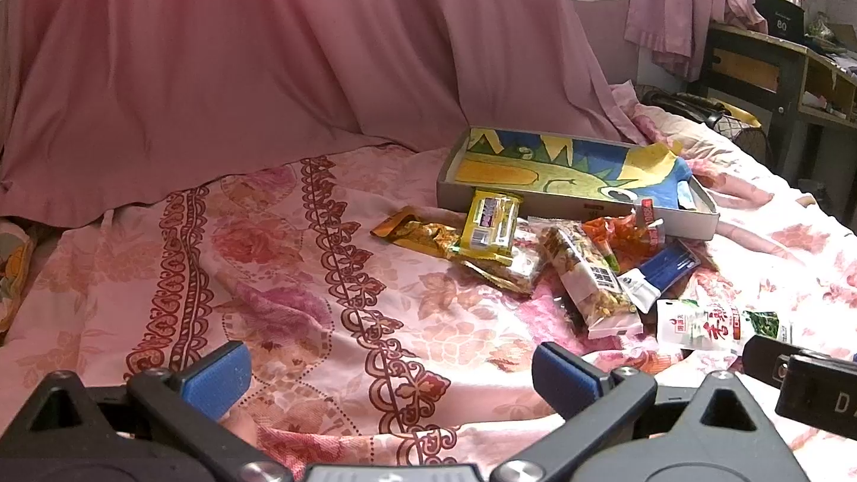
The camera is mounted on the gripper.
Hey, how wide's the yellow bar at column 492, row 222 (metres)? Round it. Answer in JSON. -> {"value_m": 0.05}
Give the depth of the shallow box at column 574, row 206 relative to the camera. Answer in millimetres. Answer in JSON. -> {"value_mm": 476}
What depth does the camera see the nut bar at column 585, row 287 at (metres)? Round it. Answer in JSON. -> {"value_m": 0.36}
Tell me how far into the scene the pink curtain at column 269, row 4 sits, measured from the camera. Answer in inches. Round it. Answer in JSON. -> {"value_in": 25}
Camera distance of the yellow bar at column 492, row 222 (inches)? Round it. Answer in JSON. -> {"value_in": 18}
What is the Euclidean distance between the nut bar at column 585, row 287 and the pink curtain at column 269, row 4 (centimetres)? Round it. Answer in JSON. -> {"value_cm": 62}
